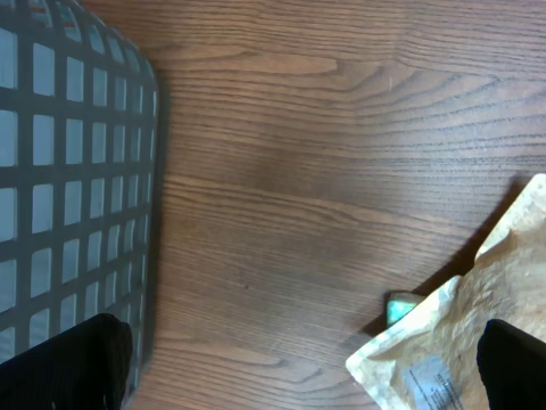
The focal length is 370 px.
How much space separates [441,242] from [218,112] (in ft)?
0.762

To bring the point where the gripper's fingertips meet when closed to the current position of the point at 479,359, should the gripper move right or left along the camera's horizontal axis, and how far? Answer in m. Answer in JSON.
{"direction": "right", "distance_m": 0.048}

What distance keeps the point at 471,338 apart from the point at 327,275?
131mm

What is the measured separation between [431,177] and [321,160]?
0.096m

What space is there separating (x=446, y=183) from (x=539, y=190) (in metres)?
0.068

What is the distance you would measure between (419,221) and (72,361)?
11.39 inches

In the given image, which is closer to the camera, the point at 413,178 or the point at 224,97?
the point at 413,178

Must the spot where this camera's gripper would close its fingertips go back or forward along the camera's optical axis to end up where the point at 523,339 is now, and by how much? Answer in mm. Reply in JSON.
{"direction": "back", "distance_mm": 19}

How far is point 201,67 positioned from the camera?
34.8 centimetres

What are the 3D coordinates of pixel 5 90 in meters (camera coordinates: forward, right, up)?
(0.173, -0.119, 0.051)

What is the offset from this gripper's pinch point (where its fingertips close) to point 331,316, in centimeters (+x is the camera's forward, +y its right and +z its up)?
(24.9, 4.9, -7.0)

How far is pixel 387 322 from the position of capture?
0.331m

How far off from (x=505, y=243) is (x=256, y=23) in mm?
275

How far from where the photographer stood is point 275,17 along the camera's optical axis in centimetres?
32.5

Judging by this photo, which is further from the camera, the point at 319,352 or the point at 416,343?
the point at 319,352

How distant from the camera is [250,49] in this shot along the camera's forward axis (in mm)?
334

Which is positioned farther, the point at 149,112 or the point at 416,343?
the point at 149,112

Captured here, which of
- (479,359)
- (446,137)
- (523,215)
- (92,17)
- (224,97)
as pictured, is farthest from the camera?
(224,97)

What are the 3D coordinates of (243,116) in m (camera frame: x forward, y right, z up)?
(0.342, -0.026, 0.081)

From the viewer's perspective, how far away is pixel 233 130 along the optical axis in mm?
346

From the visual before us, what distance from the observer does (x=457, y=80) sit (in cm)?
29.3

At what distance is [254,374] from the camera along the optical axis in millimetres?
373

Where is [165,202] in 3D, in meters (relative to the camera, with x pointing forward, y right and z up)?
(0.372, -0.105, 0.003)

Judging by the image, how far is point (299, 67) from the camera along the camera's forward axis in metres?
0.324

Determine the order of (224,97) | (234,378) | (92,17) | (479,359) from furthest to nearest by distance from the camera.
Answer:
(234,378), (224,97), (92,17), (479,359)

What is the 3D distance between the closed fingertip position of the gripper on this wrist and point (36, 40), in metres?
0.188

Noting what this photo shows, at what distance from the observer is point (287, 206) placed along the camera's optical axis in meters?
0.342
